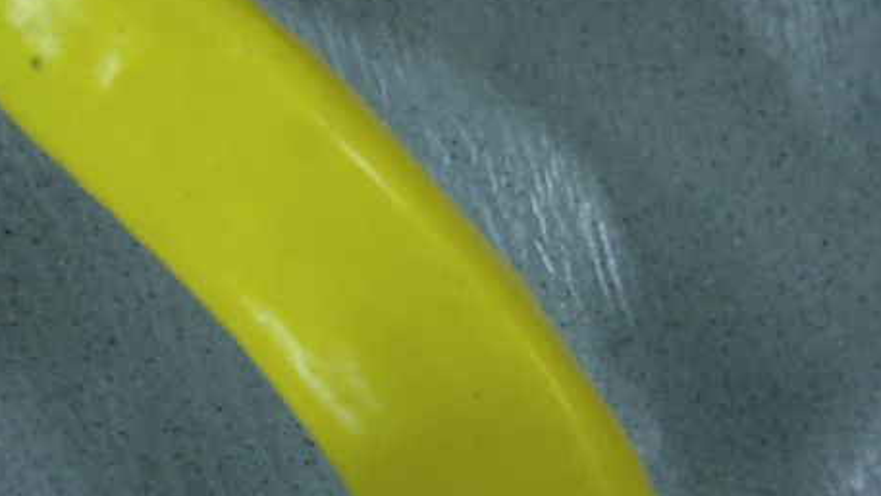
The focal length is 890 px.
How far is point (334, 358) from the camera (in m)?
0.123
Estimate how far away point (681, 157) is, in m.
0.185
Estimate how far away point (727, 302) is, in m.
0.187
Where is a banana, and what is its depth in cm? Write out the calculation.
Position in the image: (498, 485)
Endpoints: (222, 321), (416, 166)
Span in the image = √((416 - 222)² + (321 - 166)²) = 248 px
Physical span ≈ 3.6 cm
Distance = focal length × physical span / span in the image = 890 × 3.6 / 248 = 12.9 cm
